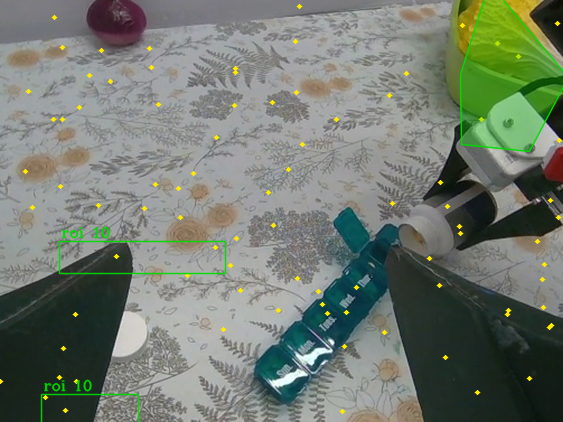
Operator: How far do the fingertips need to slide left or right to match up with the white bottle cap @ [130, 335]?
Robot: Left: 107 millimeters
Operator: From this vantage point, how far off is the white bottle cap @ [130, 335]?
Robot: 354 millimeters
